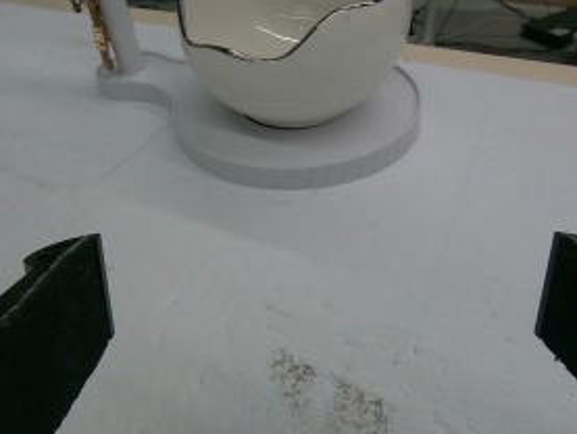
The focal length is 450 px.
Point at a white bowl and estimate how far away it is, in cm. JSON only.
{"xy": [325, 21], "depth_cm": 21.2}
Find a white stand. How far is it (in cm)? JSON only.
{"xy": [257, 155], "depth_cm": 26.5}
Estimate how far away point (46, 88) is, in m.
0.376
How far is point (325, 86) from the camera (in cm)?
23.7
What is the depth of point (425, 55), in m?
0.397
